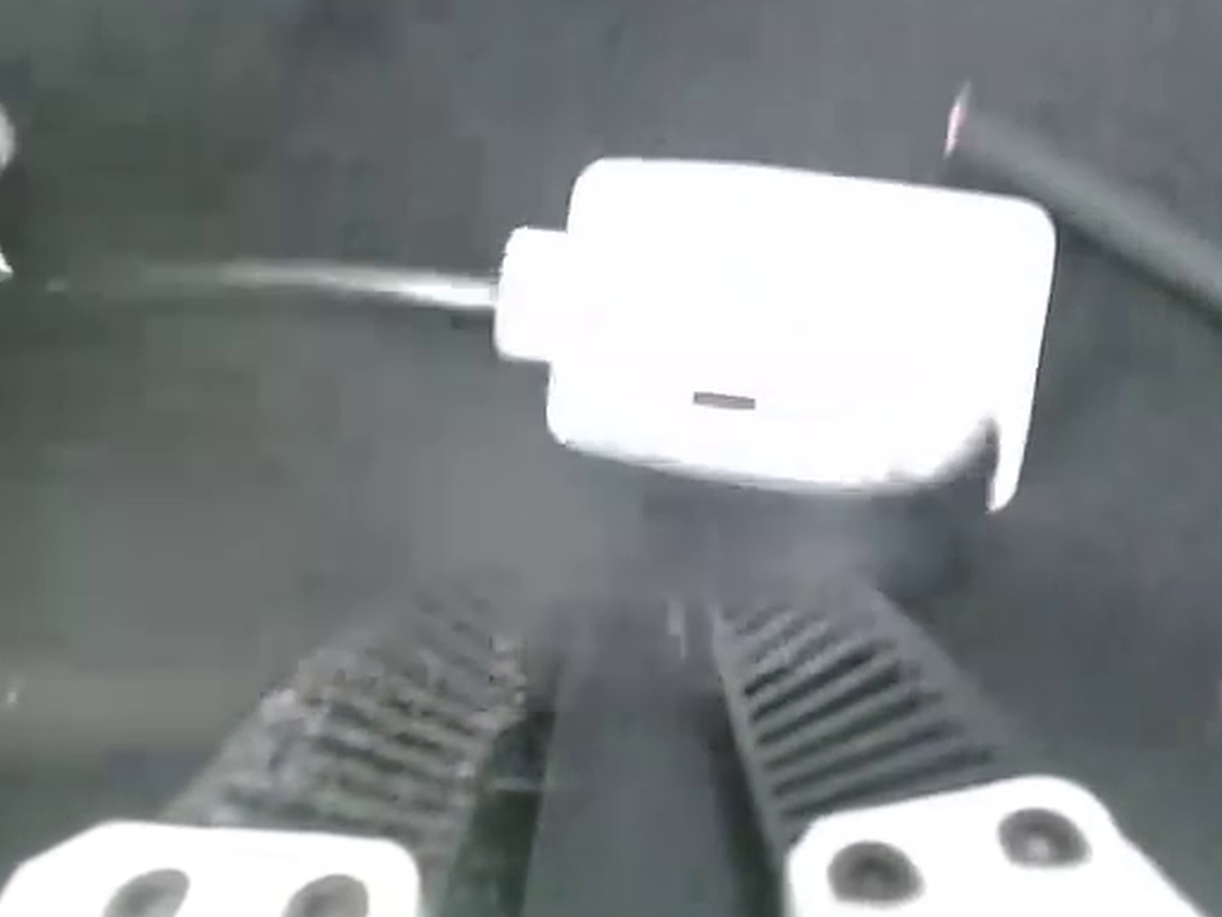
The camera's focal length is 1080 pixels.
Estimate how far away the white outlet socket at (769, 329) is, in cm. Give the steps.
Actual size ~ 3.4 cm
Edges: (752, 482), (788, 171)
Size in the image = sqrt((788 - 752)**2 + (482 - 171)**2) = 313 px
Depth = focal length * actual size / size in the image = 1080 * 3.4 / 313 = 11.7 cm
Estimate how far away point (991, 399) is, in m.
0.12
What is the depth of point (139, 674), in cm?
13.0
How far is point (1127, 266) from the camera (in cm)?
12.6
